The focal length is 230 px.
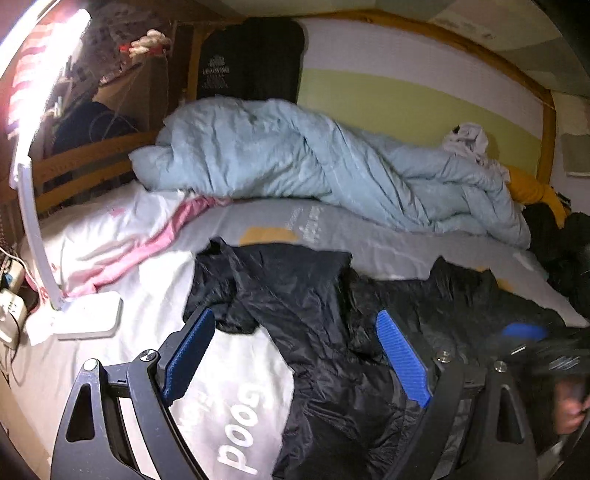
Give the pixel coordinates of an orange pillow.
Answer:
(535, 192)

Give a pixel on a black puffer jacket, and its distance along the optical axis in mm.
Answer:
(332,333), 243 mm

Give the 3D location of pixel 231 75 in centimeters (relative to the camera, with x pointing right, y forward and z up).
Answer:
(-29.0, 82.3, 76.5)

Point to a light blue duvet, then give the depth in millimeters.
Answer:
(314,170), 660 millimeters

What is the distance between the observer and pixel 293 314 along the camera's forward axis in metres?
0.274

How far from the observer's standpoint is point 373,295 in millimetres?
294

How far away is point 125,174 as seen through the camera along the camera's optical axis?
644 millimetres

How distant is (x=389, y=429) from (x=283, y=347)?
144 millimetres

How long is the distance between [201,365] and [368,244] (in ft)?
1.472

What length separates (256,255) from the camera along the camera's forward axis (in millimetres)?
391

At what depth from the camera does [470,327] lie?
0.254m

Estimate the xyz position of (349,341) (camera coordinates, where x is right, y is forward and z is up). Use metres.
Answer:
(0.062, 0.233, -0.114)

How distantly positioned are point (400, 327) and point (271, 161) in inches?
23.40

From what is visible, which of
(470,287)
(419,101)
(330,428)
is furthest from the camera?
(419,101)

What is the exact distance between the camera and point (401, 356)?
0.257 ft

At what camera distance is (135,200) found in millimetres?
426

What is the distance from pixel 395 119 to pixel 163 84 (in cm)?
110.9

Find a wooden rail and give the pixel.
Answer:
(81, 162)

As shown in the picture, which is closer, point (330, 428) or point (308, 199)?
point (330, 428)

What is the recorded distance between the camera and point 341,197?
2.174 ft

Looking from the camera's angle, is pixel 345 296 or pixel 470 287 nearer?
pixel 345 296
